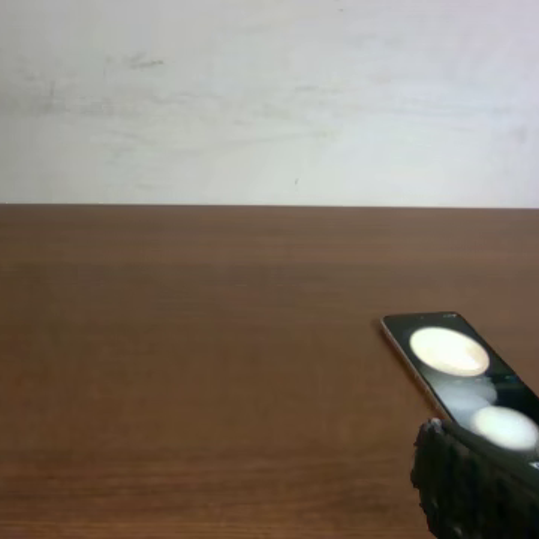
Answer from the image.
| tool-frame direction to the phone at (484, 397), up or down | down |
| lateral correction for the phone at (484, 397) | right |
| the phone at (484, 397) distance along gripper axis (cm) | 19 |
